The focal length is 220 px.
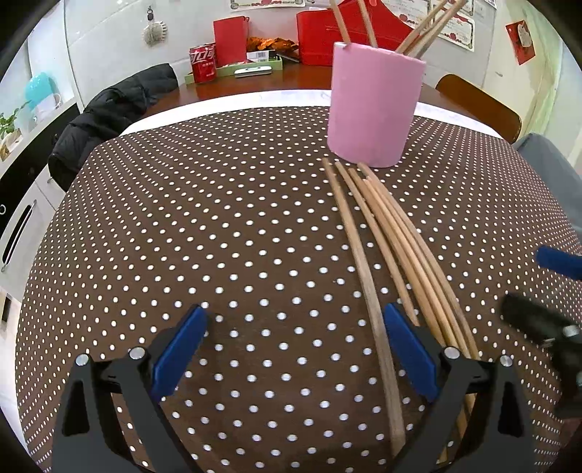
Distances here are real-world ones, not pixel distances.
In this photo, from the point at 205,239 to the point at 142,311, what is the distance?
0.065 m

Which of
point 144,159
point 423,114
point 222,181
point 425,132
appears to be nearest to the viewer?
point 222,181

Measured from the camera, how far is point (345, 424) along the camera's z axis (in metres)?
0.080

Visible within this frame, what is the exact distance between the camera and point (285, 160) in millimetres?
194

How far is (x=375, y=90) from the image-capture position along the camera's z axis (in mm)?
132

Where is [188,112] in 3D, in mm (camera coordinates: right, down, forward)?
(-169, -212, 290)

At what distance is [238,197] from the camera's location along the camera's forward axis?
6.53 inches

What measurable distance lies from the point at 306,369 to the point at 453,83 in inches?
40.06

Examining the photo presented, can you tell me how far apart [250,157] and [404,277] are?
0.541 feet

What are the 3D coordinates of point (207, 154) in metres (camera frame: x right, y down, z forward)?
(-0.087, -0.092, 0.206)

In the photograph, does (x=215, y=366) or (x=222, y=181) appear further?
(x=222, y=181)

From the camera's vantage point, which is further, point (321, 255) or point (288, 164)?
point (288, 164)

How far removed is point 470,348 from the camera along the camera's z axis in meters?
0.091

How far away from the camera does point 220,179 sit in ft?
0.584

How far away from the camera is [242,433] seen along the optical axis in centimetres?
7.8

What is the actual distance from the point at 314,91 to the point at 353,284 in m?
0.343

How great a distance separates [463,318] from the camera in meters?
0.103

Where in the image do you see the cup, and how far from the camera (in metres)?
(375,109), 0.146 metres
